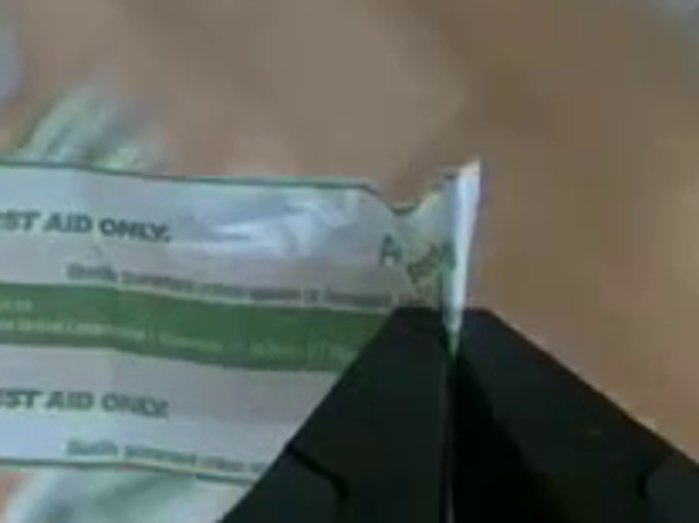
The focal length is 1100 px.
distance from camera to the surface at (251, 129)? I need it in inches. 10.5 in.
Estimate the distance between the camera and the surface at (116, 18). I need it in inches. 10.9 in.
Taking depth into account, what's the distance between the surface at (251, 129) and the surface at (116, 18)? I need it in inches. 1.9 in.
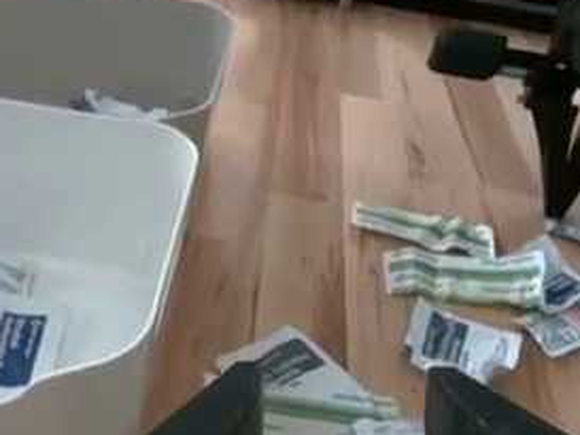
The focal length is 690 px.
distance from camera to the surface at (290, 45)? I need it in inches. 23.0 in.
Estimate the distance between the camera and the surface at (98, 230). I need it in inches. 12.5 in.
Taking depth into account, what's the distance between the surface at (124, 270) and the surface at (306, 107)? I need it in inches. 8.9 in.
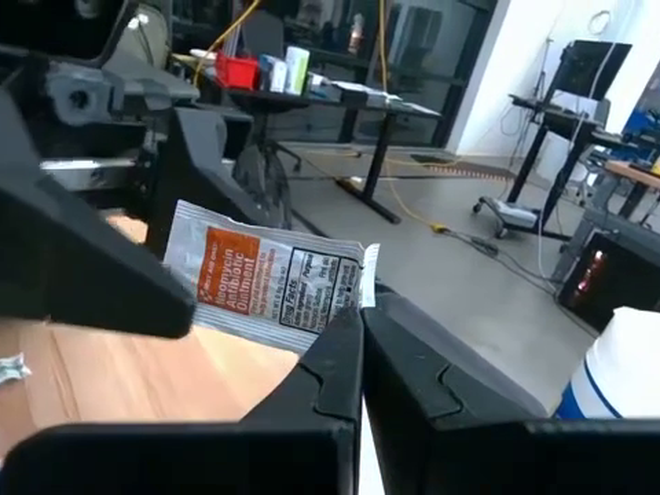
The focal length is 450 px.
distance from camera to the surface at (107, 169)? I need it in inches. 6.2 in.
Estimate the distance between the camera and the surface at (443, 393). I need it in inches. 2.5 in.
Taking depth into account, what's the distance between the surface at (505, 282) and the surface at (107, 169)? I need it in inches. 109.9 in.
